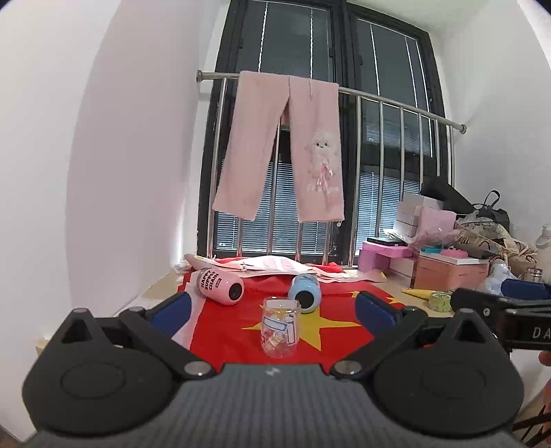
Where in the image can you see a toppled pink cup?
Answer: (219,285)
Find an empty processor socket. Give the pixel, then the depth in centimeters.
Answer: This photo doesn't show any empty processor socket.
